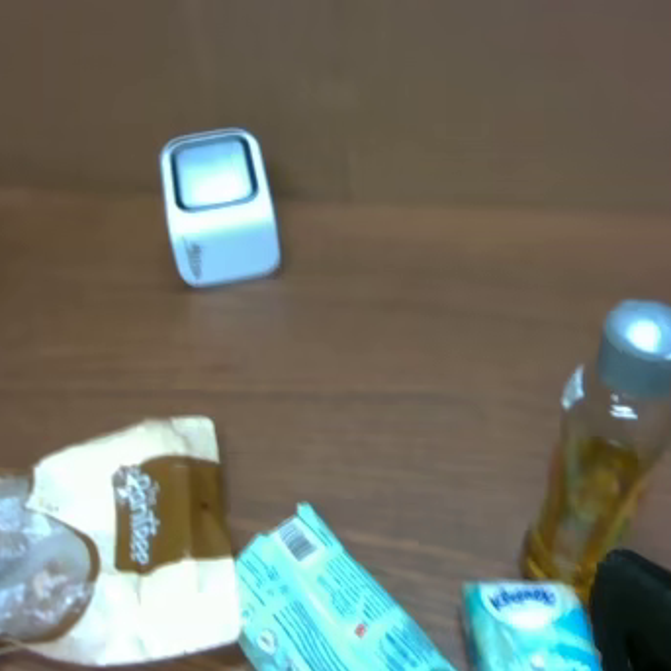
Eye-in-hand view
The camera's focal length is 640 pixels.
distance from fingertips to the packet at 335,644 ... 0.228 m
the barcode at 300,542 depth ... 0.341 m
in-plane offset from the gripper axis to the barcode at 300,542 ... 0.005 m right, then 0.166 m down
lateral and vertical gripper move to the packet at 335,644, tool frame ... 0.021 m right, then 0.178 m down
